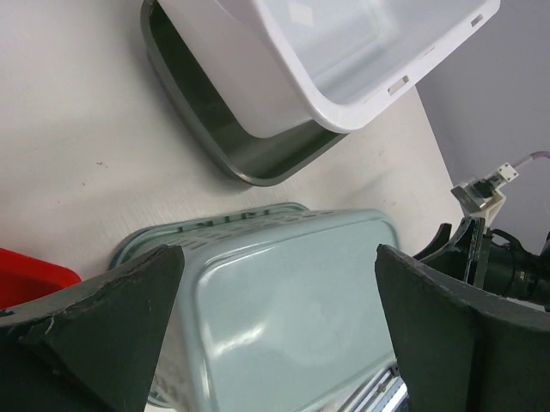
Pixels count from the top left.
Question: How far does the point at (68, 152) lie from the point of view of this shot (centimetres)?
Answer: 34.9 cm.

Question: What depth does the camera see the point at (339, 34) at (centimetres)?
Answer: 49.1 cm.

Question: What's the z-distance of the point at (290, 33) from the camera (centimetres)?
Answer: 44.4 cm.

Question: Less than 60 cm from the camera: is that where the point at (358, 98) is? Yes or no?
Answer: Yes.

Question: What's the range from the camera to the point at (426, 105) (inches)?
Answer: 27.6 in.

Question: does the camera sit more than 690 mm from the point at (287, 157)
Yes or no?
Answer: No.

